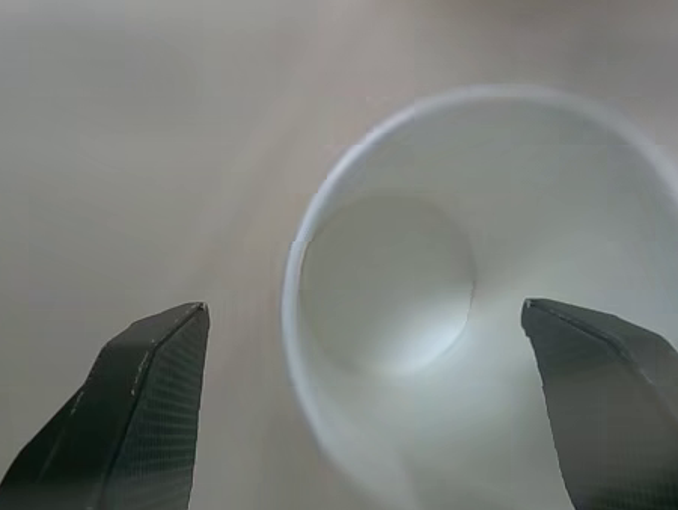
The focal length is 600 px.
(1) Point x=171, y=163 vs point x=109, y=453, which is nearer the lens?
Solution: It's point x=109, y=453.
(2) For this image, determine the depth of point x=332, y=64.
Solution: It's roughly 178 millimeters from the lens.
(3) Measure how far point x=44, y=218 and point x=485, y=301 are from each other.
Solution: I'd say 128 millimeters.
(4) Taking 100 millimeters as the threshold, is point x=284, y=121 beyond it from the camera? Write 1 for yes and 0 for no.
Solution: 1
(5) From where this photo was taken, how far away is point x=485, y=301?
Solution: Roughly 172 millimeters.
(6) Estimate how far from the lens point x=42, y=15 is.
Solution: Looks like 163 millimeters.
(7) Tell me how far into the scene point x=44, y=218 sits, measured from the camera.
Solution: 164 millimeters or so.
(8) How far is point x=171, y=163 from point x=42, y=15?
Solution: approx 54 millimeters
